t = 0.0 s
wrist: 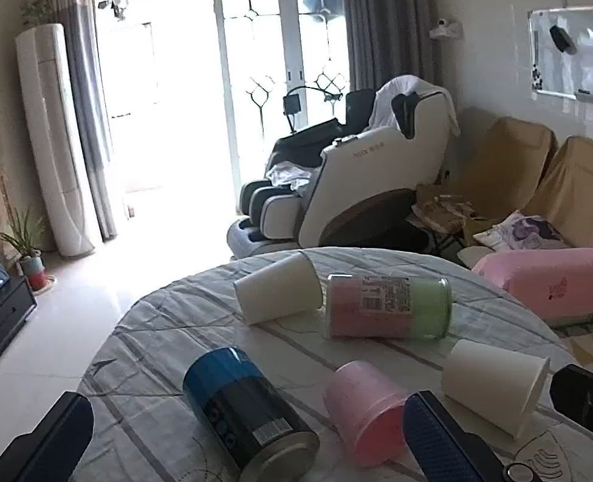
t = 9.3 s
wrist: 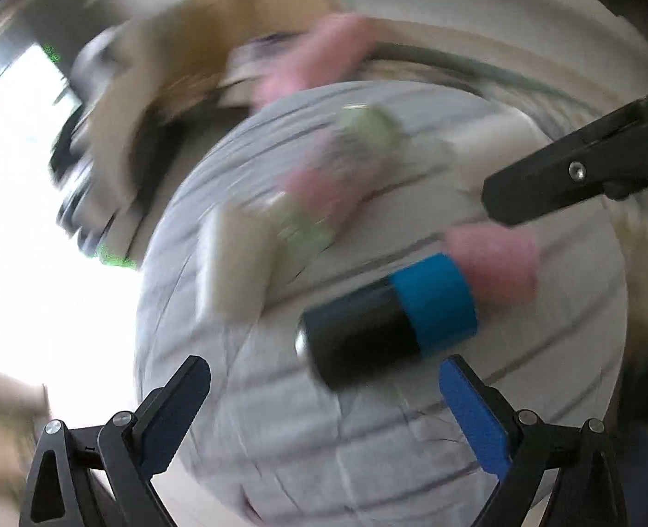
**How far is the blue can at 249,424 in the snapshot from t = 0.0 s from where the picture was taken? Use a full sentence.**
The camera is separated from the blue can at 249,424 in the snapshot from t = 0.0 s by 22.0 cm.

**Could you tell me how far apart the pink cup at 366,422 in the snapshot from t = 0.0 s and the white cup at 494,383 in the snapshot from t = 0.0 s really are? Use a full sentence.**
Going straight from the pink cup at 366,422 in the snapshot from t = 0.0 s to the white cup at 494,383 in the snapshot from t = 0.0 s covers 11.6 cm.

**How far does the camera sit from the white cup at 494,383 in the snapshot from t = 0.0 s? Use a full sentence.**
The z-distance from the camera to the white cup at 494,383 in the snapshot from t = 0.0 s is 25.3 cm.

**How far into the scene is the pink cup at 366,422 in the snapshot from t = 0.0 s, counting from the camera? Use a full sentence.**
The distance between the lens and the pink cup at 366,422 in the snapshot from t = 0.0 s is 22.5 cm.

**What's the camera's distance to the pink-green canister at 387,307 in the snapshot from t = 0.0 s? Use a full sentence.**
Measured from the camera, the pink-green canister at 387,307 in the snapshot from t = 0.0 s is 36.3 cm away.

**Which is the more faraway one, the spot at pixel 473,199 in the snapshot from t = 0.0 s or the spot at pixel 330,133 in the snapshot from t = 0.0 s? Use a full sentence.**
Between the spot at pixel 473,199 in the snapshot from t = 0.0 s and the spot at pixel 330,133 in the snapshot from t = 0.0 s, the greater distance from the camera belongs to the spot at pixel 330,133 in the snapshot from t = 0.0 s.

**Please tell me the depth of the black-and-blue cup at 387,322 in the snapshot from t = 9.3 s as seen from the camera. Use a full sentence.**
The black-and-blue cup at 387,322 in the snapshot from t = 9.3 s has a depth from the camera of 16.3 cm.

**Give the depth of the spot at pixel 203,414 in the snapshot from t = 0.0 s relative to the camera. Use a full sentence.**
The spot at pixel 203,414 in the snapshot from t = 0.0 s appears at a camera distance of 25.0 cm.

